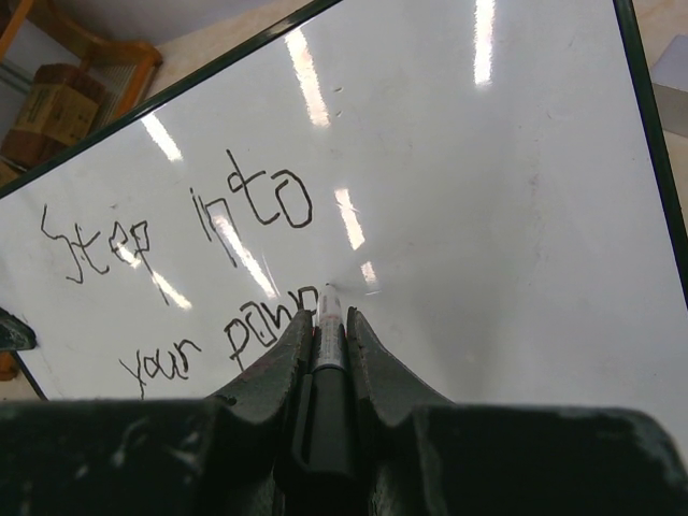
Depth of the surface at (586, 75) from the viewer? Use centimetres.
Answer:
16.8 cm.
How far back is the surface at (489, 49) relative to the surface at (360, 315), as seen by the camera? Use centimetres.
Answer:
3.2 cm.
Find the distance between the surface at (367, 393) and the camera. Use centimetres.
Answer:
8.0 cm.
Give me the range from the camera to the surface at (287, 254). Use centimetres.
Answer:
22.7 cm.
